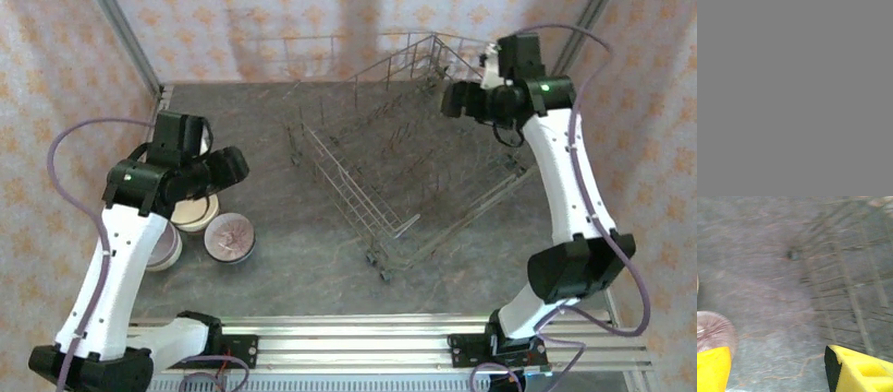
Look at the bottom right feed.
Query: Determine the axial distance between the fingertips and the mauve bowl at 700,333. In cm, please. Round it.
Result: 17 cm
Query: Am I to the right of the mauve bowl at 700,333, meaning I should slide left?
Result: Yes
